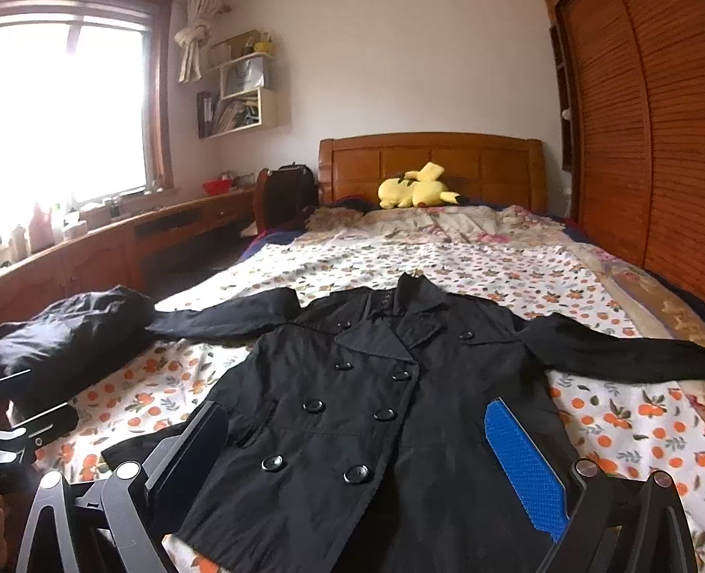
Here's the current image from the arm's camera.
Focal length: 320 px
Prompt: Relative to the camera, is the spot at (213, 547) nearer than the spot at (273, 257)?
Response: yes

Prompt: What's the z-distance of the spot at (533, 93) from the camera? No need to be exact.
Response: 1587 mm

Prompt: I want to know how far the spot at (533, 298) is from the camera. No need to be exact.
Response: 663 mm

